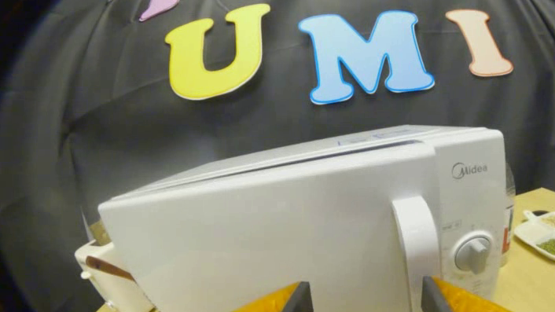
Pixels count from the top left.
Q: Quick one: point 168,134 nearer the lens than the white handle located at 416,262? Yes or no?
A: No.
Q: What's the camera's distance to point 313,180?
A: Approximately 16.0 cm.
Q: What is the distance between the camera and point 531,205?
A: I'd say 34.2 cm.
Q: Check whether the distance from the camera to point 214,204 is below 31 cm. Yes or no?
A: Yes.
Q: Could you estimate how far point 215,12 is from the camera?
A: That's 72.2 cm.
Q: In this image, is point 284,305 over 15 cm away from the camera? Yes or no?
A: No.
